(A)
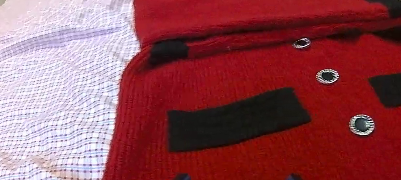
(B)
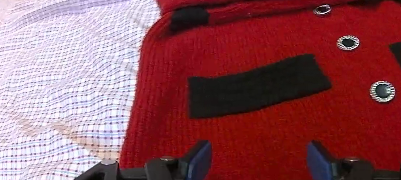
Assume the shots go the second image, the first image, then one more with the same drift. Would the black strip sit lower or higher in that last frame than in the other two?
lower
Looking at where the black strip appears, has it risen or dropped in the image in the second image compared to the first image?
risen
